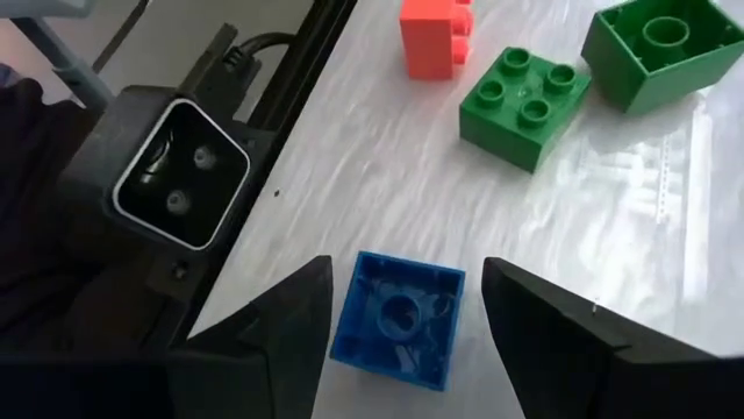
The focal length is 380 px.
<question>In the image, which vertical direction moves the gripper toward the blue block @ 396,319?</question>
<answer>down</answer>
<question>which way vertically in the image should the gripper go to back away from the green block @ 520,104, down or up?</question>
<answer>down</answer>
<question>Centring the green block @ 520,104 horizontally in the frame: does it need to travel right or left?</question>
<answer>left</answer>
<question>For a robot that picked up the blue block @ 396,319, which way would it carry it to reach the green block @ 520,104, left or right in the frame?</question>
<answer>right</answer>
<question>Would the fingertips stop short of the green block @ 520,104 with the gripper advancing 15 mm? (Y/N)</question>
<answer>Y</answer>
